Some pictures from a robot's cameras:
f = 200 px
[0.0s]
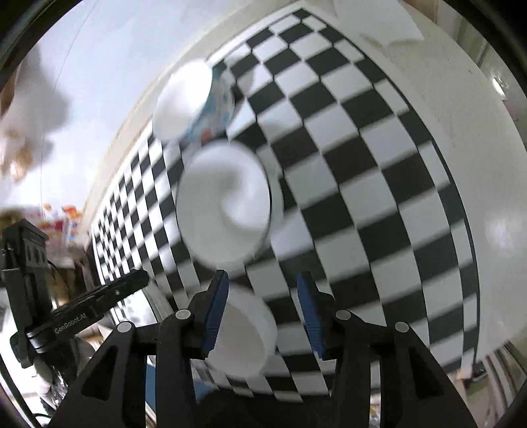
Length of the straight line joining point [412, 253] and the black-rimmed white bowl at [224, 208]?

~0.204 meters.

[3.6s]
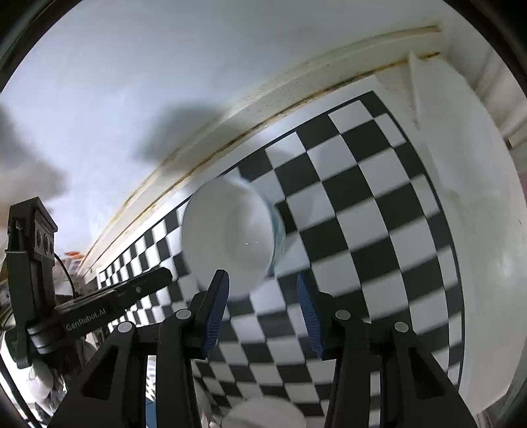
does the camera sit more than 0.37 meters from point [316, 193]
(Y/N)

N.

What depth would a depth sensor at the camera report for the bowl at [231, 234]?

~0.247 meters.

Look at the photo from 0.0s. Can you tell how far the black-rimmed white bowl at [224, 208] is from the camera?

~0.232 meters.

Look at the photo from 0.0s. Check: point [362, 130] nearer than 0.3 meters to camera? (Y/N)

Y.

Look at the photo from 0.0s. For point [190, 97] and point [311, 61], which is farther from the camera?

Point [190, 97].

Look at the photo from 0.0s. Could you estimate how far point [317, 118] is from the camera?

~0.176 meters.

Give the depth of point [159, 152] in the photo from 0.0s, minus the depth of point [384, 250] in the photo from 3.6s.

0.137 meters.

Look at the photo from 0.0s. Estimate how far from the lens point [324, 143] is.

~0.176 meters.

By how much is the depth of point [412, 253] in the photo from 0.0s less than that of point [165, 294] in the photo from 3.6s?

0.185 meters.

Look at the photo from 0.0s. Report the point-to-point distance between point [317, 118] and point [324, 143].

~0.028 meters.

